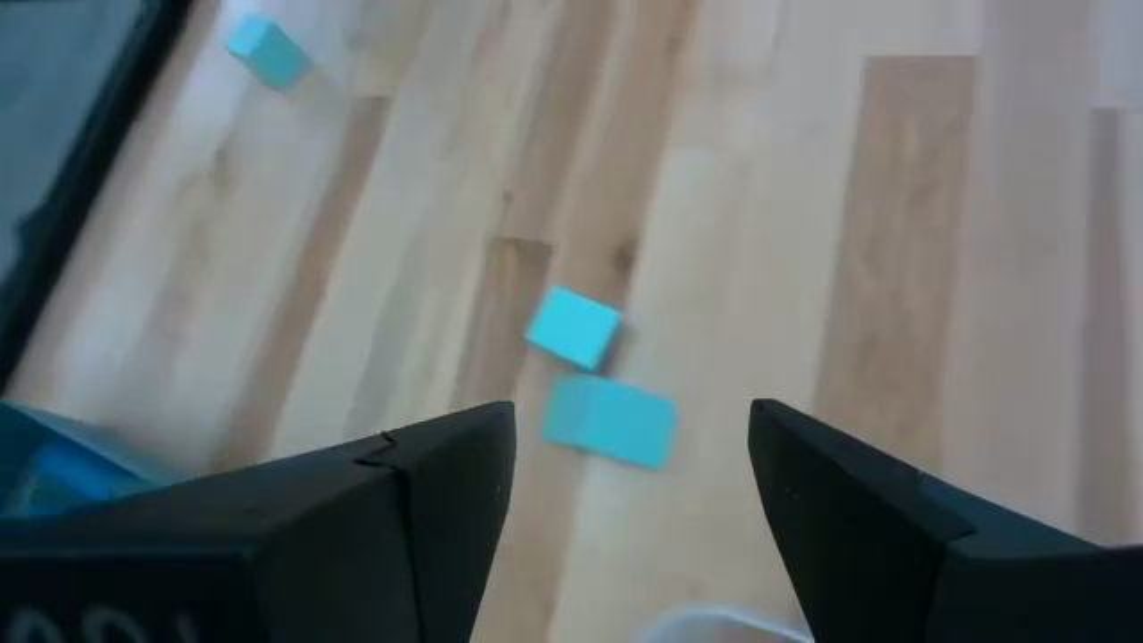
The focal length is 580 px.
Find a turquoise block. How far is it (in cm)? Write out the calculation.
Position in the image: (259, 43)
Edges: (250, 70), (285, 34)
Apparent size = sqrt((285 - 250)**2 + (70 - 34)**2) = 50 px
Real size ~ 3.3 cm
Distance = focal length * real size / apparent size = 580 * 3.3 / 50 = 38.3 cm
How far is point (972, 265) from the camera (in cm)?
23.7
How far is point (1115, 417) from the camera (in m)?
0.209
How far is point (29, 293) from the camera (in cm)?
39.3
